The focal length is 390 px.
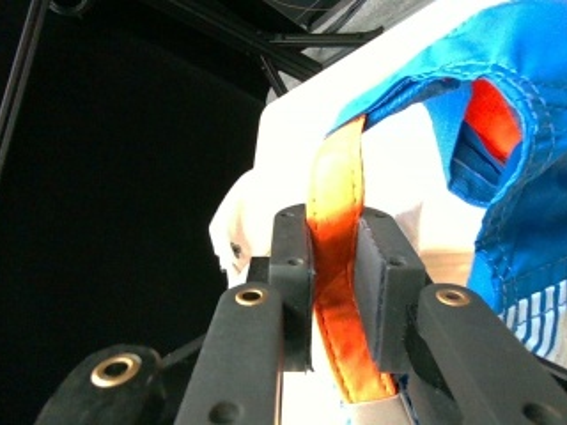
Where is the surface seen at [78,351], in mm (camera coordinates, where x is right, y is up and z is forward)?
(-607, -413, 1153)

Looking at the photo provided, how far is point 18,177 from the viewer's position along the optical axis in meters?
1.094

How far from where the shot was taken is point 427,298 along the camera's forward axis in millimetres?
73

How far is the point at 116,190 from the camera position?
1264 millimetres

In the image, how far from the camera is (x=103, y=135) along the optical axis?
49.57 inches

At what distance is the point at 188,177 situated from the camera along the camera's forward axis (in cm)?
143.8

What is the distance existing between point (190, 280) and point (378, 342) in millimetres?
1377

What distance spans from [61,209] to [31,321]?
12.68 inches

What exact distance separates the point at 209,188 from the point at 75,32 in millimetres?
663

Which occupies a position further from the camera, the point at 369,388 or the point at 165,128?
the point at 165,128

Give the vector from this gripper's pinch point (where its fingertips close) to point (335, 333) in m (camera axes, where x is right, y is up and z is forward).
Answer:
(0.003, -0.029, 0.005)

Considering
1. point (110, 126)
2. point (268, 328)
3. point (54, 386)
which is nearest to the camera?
point (268, 328)

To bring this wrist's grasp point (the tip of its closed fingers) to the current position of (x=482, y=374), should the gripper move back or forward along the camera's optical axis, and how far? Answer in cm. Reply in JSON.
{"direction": "back", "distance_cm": 5.9}

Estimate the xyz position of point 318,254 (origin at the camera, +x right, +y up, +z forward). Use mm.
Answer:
(10, -13, 116)

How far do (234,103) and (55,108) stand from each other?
670 millimetres

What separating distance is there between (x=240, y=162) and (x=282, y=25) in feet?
2.223

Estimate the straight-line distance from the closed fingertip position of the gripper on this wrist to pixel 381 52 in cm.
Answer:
43.6

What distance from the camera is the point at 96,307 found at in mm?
1192

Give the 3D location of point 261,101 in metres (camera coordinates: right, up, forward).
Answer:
(-0.098, 0.493, 1.717)

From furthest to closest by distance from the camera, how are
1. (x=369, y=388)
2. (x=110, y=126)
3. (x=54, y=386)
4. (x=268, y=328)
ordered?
(x=110, y=126), (x=54, y=386), (x=369, y=388), (x=268, y=328)

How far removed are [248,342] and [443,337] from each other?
0.105 feet

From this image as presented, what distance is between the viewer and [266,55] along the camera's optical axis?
164.8cm

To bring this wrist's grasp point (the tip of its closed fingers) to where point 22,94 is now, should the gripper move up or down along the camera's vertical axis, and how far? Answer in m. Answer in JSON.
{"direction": "up", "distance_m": 0.343}

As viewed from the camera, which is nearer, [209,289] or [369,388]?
[369,388]

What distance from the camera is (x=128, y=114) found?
51.89 inches

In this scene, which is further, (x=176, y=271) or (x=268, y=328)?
(x=176, y=271)

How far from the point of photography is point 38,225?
1.112m
